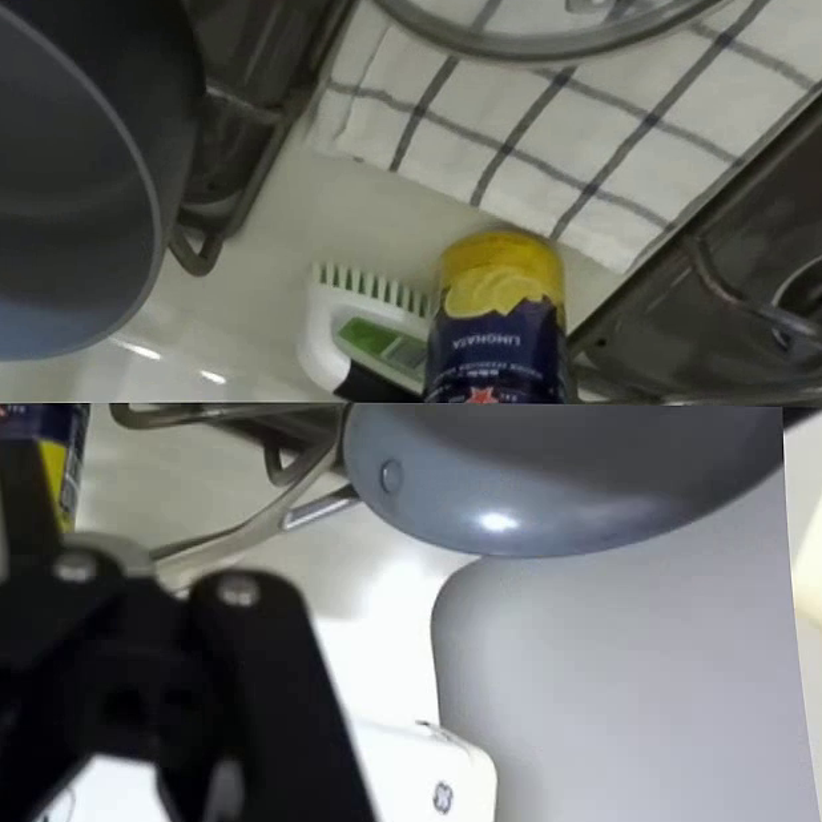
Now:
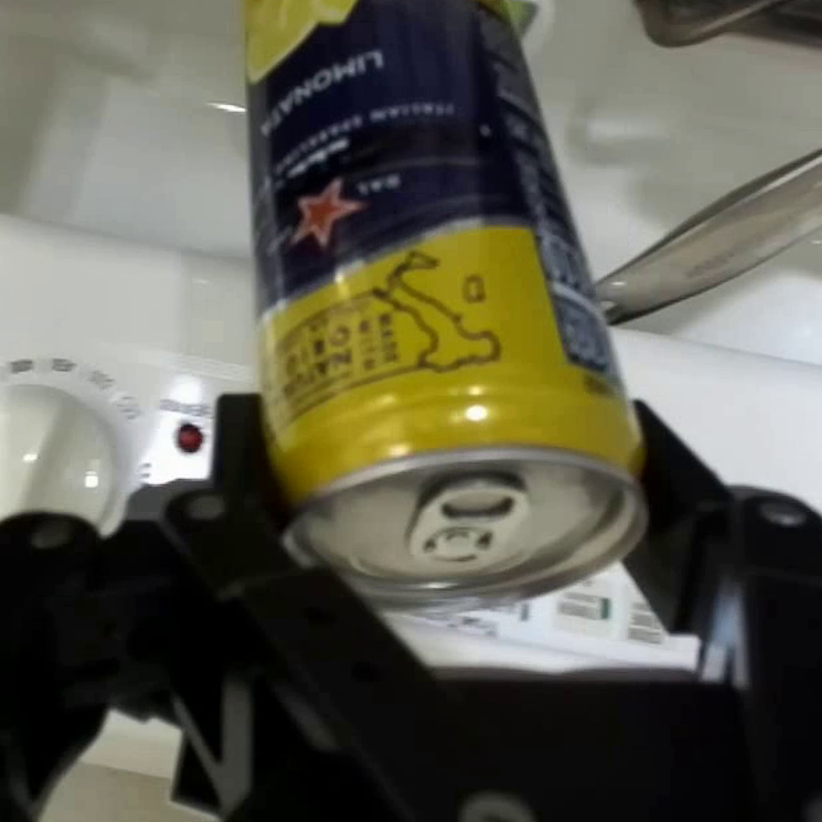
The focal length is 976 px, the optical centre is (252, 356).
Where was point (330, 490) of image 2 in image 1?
moved
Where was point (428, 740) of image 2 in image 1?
on the gripper
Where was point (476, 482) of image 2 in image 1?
moved
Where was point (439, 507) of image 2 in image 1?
moved
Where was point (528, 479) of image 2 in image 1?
moved
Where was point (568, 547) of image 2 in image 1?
moved
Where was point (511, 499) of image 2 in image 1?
moved
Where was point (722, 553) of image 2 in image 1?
on the gripper
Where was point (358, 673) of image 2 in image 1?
on the gripper
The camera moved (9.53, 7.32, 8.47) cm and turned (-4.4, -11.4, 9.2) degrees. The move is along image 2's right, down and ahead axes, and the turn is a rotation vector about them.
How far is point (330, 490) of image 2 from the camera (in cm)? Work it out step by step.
Match in image 1: it moved, so can't triangulate
Estimated depth ≈ 13.5 cm
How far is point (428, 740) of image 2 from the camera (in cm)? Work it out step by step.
Match in image 1: it moves with the camera, so can't triangulate
Estimated depth ≈ 7.6 cm
